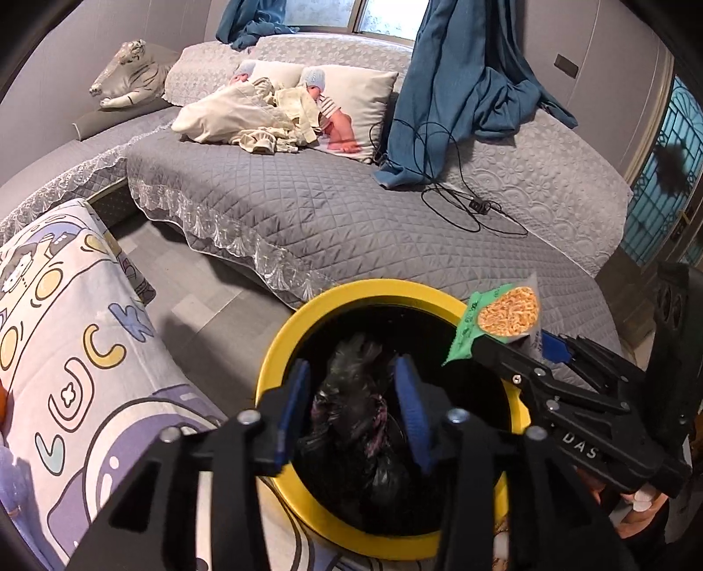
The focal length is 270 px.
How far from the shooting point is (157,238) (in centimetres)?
95.7

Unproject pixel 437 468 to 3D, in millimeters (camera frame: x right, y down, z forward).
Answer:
(24, 47, 62)

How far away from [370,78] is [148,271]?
3.589ft

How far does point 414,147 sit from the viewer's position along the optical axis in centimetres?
80.4

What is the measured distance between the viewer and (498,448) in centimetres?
6.5

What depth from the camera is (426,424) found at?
7.7cm

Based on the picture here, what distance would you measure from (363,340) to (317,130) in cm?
81.0

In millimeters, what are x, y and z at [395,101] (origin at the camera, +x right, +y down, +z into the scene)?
(152, -703, 764)

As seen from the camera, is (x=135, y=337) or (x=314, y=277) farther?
(x=314, y=277)

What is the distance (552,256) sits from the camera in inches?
29.63

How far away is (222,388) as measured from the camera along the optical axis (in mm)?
672

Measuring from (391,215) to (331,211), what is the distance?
0.138m

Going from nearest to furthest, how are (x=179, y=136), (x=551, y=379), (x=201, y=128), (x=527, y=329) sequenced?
1. (x=551, y=379)
2. (x=527, y=329)
3. (x=201, y=128)
4. (x=179, y=136)

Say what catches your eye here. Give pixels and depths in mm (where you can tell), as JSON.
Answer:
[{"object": "blue curtain", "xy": [462, 88], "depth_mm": 672}, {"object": "grey quilted sofa", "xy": [352, 211], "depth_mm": 569}, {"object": "yellow-rimmed bin", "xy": [281, 352], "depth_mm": 211}, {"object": "packet", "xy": [505, 308], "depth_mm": 158}, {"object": "crumpled black plastic bag", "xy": [352, 417]}, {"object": "cartoon-print blanket", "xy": [79, 352]}]

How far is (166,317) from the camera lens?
75.5 centimetres

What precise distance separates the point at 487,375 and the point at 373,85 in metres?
0.929

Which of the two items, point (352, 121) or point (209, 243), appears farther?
point (352, 121)

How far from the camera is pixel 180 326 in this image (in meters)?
0.752
